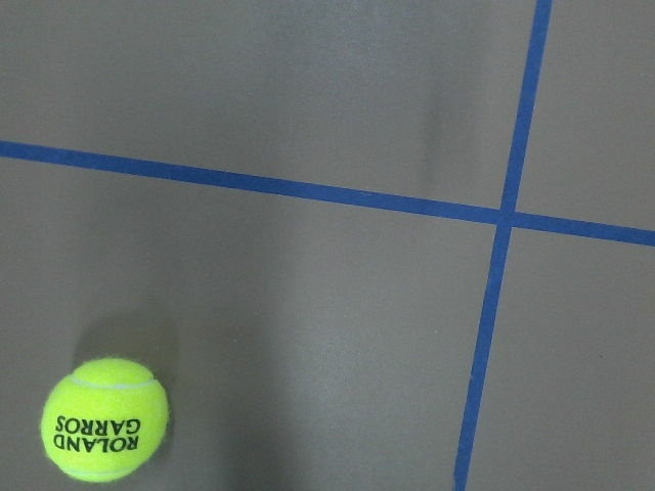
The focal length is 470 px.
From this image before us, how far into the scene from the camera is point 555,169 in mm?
308

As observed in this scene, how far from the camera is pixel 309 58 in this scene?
298mm

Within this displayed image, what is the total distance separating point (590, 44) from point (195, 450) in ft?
1.223

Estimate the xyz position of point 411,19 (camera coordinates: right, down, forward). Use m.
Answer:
(0.053, -0.141, 0.297)

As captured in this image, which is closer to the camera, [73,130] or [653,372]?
[73,130]

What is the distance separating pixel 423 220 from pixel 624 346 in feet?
0.539

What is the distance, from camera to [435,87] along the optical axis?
0.990ft

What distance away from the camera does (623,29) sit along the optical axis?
300 mm

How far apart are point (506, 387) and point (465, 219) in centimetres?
11.9

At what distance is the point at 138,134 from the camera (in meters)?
0.300

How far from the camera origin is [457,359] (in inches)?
12.57

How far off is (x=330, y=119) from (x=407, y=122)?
0.050m

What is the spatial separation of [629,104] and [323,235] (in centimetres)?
21.6

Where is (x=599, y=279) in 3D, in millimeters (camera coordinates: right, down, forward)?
(182, 24, 316)

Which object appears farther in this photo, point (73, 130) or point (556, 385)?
point (556, 385)

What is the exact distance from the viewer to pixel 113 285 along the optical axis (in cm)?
30.9

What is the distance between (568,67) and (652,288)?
0.521ft

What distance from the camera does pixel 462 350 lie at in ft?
1.046

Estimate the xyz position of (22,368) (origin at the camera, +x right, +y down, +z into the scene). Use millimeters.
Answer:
(-203, 83, 313)

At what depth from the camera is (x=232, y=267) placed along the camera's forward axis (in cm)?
31.0
